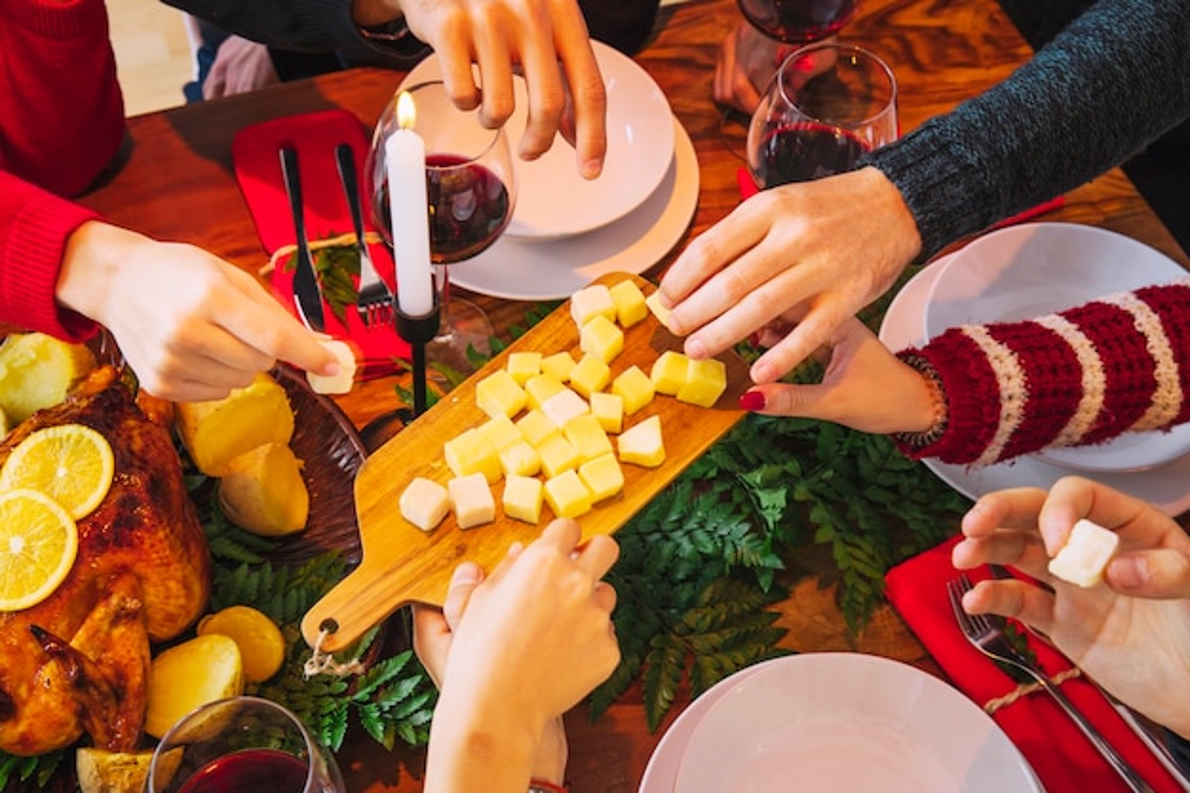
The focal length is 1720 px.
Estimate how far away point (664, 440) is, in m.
1.141
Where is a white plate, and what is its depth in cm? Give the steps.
Position in the image: (559, 168)
Opposite edges: (518, 187), (671, 116)
Size in the image = sqrt((671 - 518)^2 + (187 - 116)^2) = 169 px
Physical size: about 12.9 cm
Depth = focal length * physical size / size in the image = 1720 * 12.9 / 169 = 131.3 cm
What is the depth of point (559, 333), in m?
1.186
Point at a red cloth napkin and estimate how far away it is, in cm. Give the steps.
Position in the image: (318, 213)
Opposite edges: (276, 118), (379, 375)
Size in the image = sqrt((379 - 276)^2 + (375 - 118)^2) = 277 px
Physical size: about 20.9 cm
Depth = focal length * physical size / size in the image = 1720 * 20.9 / 277 = 129.8 cm
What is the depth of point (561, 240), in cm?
129.1
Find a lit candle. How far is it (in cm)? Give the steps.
Position in the image: (409, 212)
Opposite edges: (402, 92), (417, 316)
Size in the image = sqrt((417 - 402)^2 + (316 - 92)^2) = 225 px
Physical size: about 12.3 cm
Depth = focal length * physical size / size in the image = 1720 * 12.3 / 225 = 94.0 cm
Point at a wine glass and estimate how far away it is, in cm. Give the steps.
Position in the image: (449, 206)
Opposite edges: (434, 80), (468, 369)
Size in the image = sqrt((468 - 434)^2 + (369 - 80)^2) = 291 px
Physical size: about 19.5 cm
Depth = focal length * physical size / size in the image = 1720 * 19.5 / 291 = 115.3 cm
